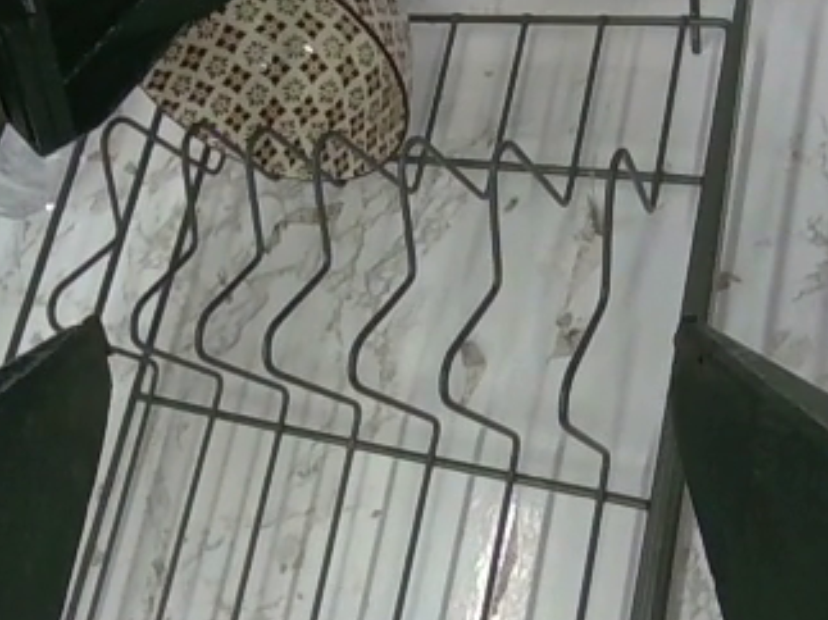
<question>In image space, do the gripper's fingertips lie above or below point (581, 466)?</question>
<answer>above</answer>
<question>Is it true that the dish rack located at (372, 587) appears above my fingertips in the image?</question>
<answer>no</answer>
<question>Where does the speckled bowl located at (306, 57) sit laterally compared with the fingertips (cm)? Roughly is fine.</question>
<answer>left by 3</answer>
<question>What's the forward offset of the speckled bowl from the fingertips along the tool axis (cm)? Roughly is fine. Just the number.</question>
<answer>18</answer>
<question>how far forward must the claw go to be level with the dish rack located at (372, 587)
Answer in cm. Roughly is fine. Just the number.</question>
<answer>5</answer>
